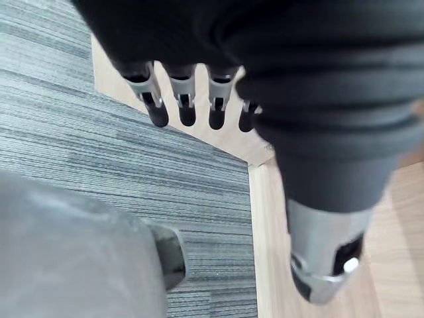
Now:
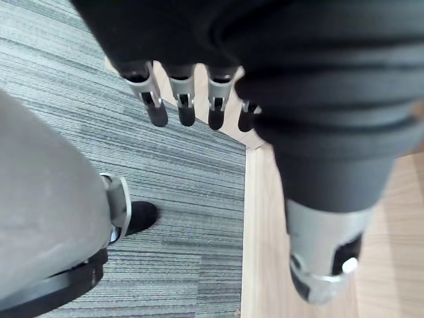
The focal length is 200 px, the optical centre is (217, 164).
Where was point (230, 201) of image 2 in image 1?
[236, 225]
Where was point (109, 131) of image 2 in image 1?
[101, 157]
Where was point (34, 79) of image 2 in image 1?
[17, 106]
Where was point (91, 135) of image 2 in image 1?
[80, 163]
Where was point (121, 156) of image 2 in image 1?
[115, 184]
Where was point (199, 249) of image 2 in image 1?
[207, 284]
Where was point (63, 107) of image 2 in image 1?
[49, 135]
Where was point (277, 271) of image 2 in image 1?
[296, 303]
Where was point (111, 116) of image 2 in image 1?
[103, 141]
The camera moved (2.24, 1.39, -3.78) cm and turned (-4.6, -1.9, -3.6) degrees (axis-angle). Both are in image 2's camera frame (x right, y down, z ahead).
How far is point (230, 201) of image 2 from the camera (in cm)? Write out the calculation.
In image 1: (236, 225)
Lens distortion: small
Corrected for the turn = (236, 225) rotated by (4.6, 1.9, 3.6) degrees = (239, 209)
Parallax in x = 239 - 230 = 9 px, too small to triangulate
Depth ≈ 55.8 cm
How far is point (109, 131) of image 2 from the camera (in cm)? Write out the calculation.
In image 1: (101, 157)
Lens distortion: small
Corrected for the turn = (101, 157) rotated by (4.6, 1.9, 3.6) degrees = (110, 134)
Parallax in y = 134 - 131 = 3 px, too small to triangulate
Depth ≈ 47.3 cm
